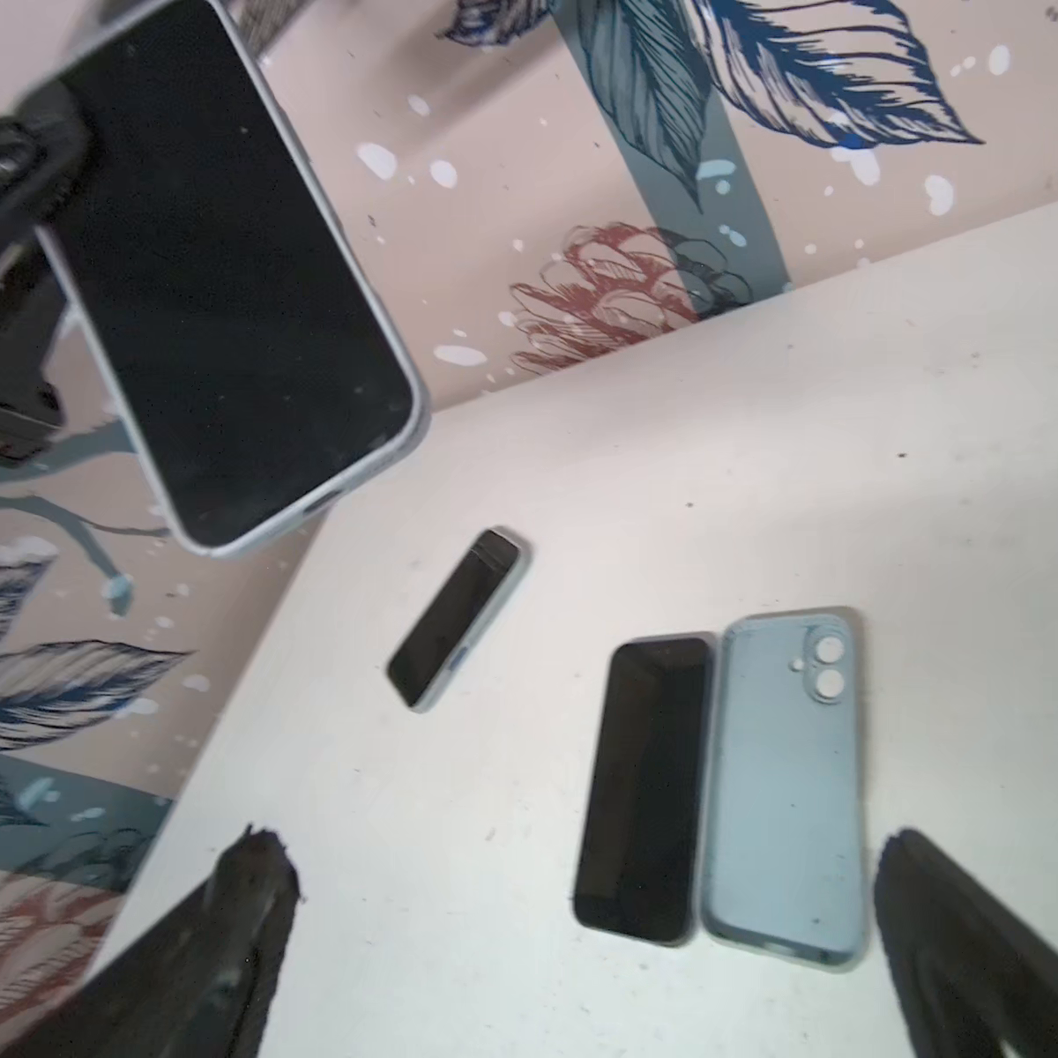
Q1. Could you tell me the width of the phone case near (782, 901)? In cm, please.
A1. Approx. 7.3cm

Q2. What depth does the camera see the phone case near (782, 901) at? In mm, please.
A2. Approx. 270mm

